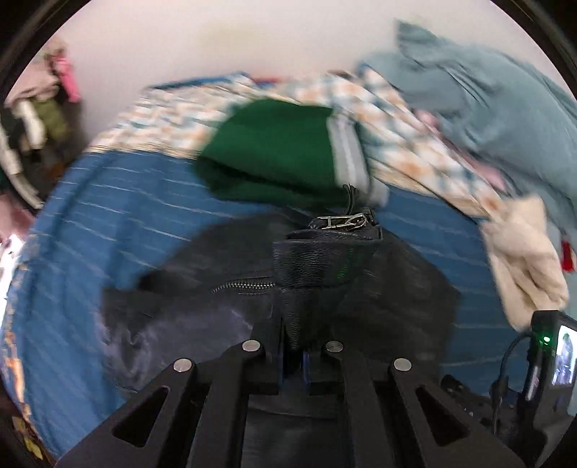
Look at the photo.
Looking at this photo, what's the depth of the point at [444, 162]?
About 40.3 cm.
The folded green garment seen at [274, 151] is less than 70 cm from camera, true? Write 1 for yes and 0 for no. If something is missing from the image, reply skip.
1
What distance is the point at [131, 246] from the camera at?
It's 31.7 cm away.
